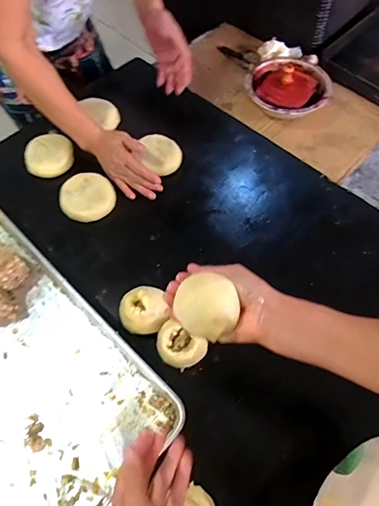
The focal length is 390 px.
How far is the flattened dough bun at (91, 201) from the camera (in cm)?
74.7
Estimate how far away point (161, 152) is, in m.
0.78
